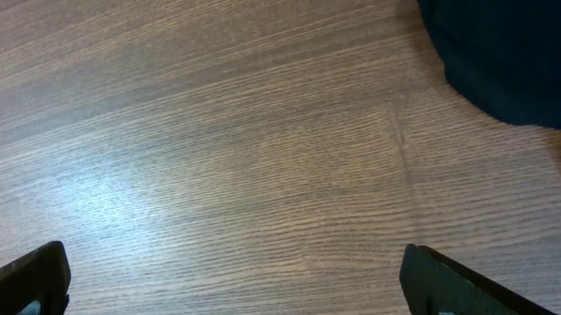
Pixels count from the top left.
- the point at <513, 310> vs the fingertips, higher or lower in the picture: lower
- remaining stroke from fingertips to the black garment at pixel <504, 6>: 6 inches
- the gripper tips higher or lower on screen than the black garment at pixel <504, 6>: lower
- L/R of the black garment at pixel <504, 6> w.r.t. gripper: right
